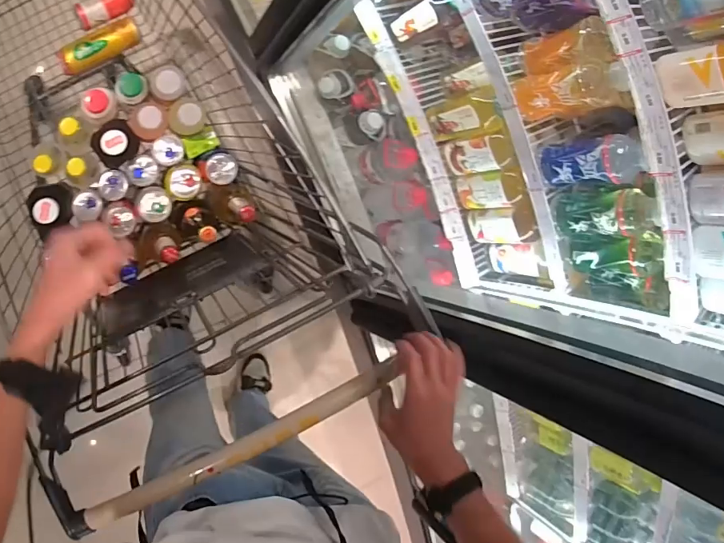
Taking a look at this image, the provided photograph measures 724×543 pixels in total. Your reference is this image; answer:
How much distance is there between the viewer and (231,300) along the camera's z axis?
128.9cm

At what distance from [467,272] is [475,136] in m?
0.29

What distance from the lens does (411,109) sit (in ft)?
3.05

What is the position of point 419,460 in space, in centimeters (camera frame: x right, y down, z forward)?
(7.2, 20.5, 52.0)

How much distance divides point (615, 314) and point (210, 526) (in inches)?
25.08

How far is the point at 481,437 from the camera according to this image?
1.29 meters

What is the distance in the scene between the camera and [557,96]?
2.136 feet

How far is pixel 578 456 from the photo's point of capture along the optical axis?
0.89m

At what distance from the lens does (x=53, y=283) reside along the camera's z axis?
37.7 cm

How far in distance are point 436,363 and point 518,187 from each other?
0.46 metres

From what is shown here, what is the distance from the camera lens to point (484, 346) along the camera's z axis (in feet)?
2.57

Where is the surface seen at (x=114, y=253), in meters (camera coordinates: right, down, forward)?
(-0.239, -0.019, 0.435)

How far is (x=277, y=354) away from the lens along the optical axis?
1.42 meters

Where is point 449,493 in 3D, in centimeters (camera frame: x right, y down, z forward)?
(10.7, 23.4, 49.4)

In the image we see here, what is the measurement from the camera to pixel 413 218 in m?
1.14

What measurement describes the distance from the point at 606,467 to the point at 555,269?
0.42 meters
